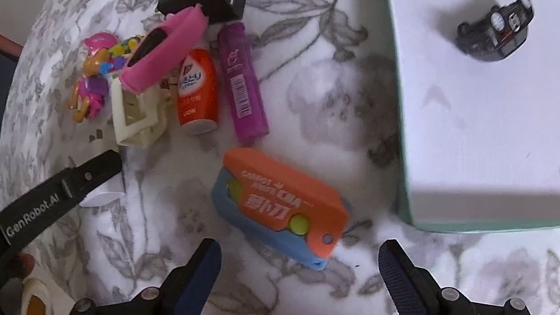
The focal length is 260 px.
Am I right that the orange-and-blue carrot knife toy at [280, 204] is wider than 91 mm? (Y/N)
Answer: N
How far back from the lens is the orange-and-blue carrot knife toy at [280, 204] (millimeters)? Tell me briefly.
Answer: About 119 mm from the camera.
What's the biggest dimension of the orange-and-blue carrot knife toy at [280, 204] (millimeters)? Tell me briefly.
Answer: 68 mm end to end.
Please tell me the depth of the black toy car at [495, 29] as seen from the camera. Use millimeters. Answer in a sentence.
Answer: It's about 88 mm away.
